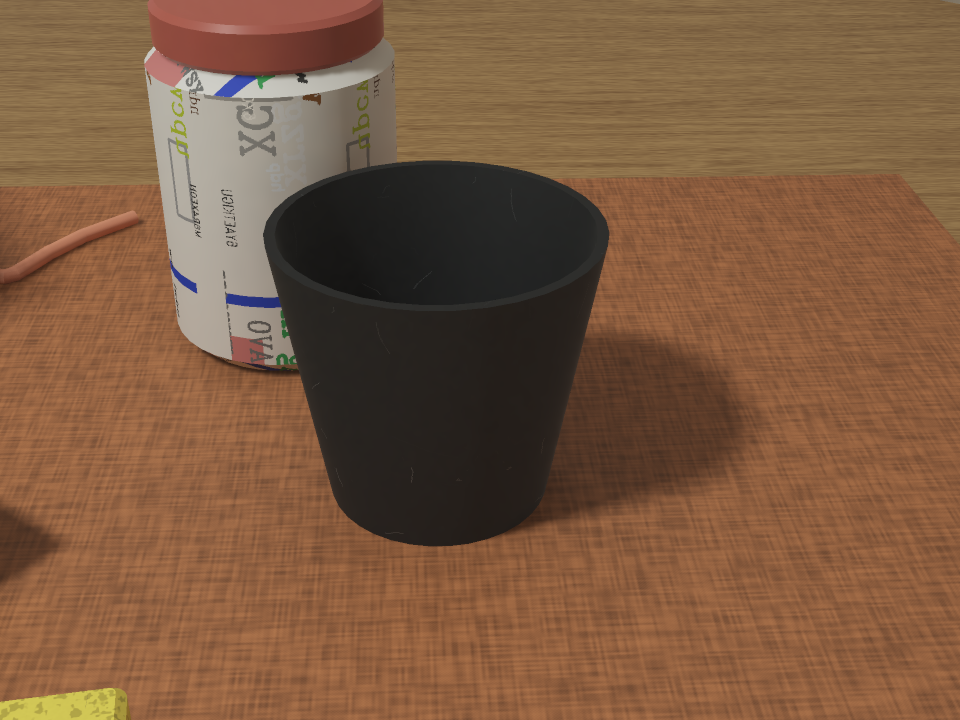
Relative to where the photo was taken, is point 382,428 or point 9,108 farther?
point 9,108

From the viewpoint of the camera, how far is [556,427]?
0.356 metres

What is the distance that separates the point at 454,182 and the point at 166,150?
95mm

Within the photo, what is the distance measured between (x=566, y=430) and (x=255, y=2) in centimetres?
16.4

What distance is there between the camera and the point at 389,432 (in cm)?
33.1

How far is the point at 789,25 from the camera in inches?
119.39

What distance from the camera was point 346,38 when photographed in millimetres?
385

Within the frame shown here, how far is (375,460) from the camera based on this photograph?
0.340 meters

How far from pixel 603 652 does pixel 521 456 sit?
56 mm

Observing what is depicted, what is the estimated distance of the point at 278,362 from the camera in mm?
427

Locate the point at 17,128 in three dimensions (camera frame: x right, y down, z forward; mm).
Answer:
(-873, -437, 2425)

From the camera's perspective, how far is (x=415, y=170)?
0.378 metres

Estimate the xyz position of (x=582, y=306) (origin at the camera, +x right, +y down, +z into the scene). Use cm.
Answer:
(2.6, -1.4, 32.9)

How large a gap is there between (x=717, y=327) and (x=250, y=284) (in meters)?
0.168

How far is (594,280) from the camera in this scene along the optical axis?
1.081ft

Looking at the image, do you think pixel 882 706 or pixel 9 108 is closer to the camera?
pixel 882 706

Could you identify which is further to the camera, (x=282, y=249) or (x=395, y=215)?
(x=395, y=215)
